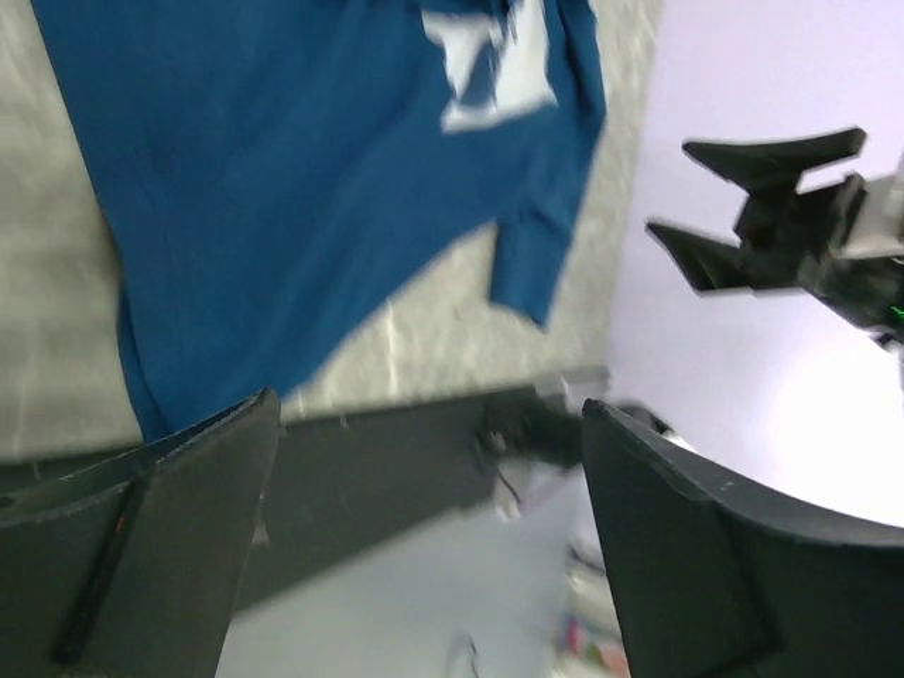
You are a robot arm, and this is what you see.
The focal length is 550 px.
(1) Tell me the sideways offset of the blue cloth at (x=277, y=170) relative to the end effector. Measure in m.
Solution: 0.088 meters left
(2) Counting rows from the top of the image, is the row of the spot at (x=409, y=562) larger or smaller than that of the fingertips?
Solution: larger
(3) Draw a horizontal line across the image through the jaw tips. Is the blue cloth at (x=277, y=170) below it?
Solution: no
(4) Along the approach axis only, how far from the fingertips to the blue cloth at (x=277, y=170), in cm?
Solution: 17.4 centimeters
